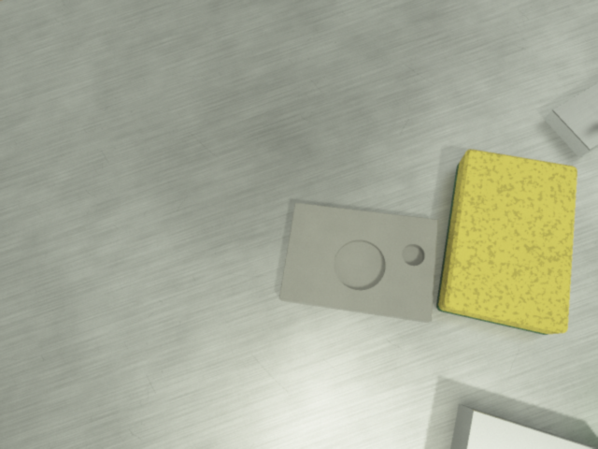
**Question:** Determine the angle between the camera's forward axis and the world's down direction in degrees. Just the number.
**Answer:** 18

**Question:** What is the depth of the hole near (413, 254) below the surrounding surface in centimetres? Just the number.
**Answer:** 0.6

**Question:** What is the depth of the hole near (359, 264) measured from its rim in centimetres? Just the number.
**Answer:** 0.5

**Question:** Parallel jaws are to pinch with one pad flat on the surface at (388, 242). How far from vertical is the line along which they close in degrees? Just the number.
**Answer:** 0

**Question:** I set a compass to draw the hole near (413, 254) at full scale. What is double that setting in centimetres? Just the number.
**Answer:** 1.4

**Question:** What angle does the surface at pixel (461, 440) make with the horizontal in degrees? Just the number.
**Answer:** 90

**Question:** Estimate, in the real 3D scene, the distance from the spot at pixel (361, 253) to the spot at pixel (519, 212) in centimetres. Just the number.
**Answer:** 9.7

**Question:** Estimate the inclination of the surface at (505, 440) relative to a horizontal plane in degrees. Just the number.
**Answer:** 0

